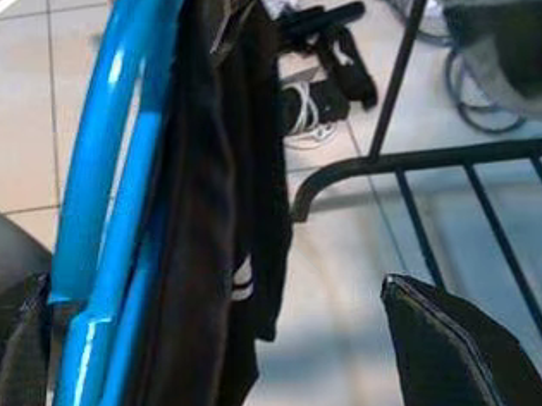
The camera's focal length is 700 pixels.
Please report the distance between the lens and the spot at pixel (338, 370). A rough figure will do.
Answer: 1.02 meters or so.
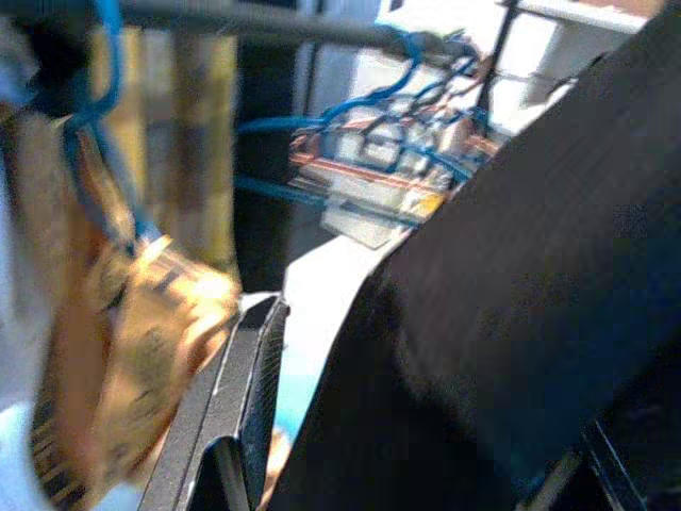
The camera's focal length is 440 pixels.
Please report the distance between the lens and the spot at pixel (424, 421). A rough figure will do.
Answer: 0.08 meters or so.
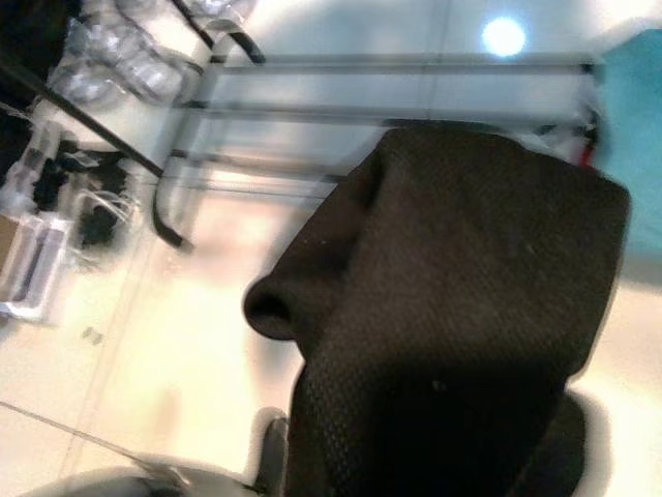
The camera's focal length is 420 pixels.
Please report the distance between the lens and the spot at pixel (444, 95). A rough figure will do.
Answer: 0.79 meters or so.
